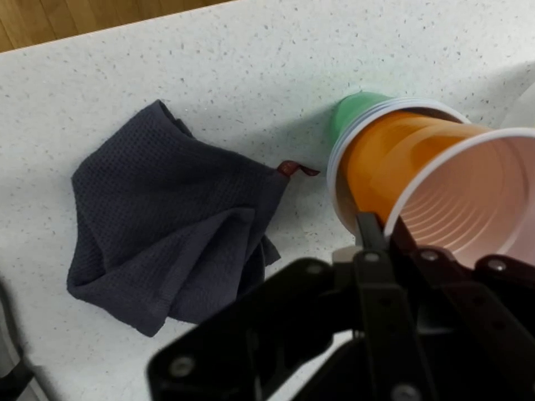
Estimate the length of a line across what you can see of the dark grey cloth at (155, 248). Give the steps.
True span ≈ 17.6 cm
Edges: (115, 317), (216, 147)
Apparent span = √((216 − 115)² + (317 − 147)²) = 198 px
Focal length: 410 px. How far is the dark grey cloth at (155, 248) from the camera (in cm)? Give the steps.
Depth = focal length × true span ÷ apparent span = 410 × 17.6 ÷ 198 = 36.4 cm
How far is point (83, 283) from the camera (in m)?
0.37
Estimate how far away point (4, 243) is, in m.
0.38
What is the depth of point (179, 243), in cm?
34.9
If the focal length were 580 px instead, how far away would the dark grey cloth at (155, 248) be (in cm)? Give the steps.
Depth = focal length × true span ÷ apparent span = 580 × 17.6 ÷ 198 = 51.6 cm
